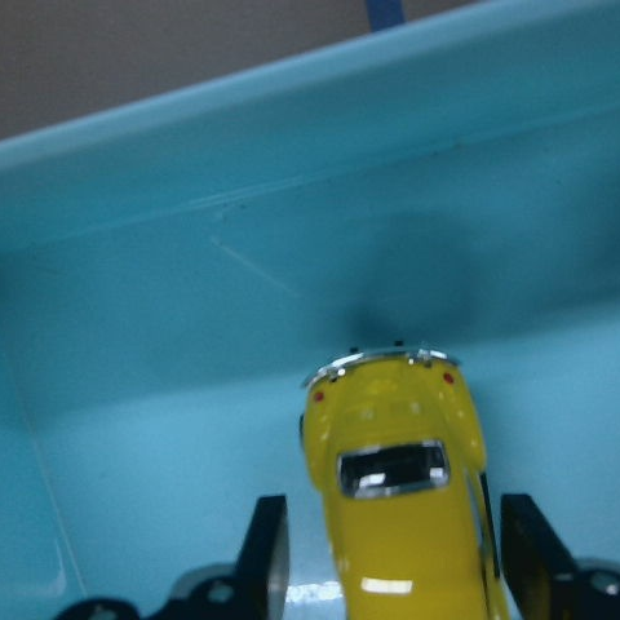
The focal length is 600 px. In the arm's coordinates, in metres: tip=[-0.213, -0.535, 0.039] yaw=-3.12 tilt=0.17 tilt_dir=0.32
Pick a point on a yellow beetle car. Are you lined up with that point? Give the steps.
Yellow beetle car: pixel (390, 432)
Where the gripper would land: (392, 526)
Error right in the image ≈ 0.002 m
Error up in the image ≈ 0.036 m
Image right, in the arm's axes = (cos(yaw), sin(yaw)) = (cos(-3.12), sin(-3.12)) = (-1.000, -0.022)
Image up, in the arm's axes = (-sin(yaw), cos(yaw)) = (0.022, -1.000)
Move = error right × image right + error up × image up = 0.002 × (-1.000, -0.022) + 0.036 × (0.022, -1.000) = (-0.001, -0.036) m
Goal = tip + move = (-0.213, -0.535) + (-0.001, -0.036) = (-0.214, -0.571) m
Length of the move = √((-0.001)² + (-0.036)²) = 0.036 m
Lined up (within 0.02 m)? 0.036 ≥ 0.02, so no
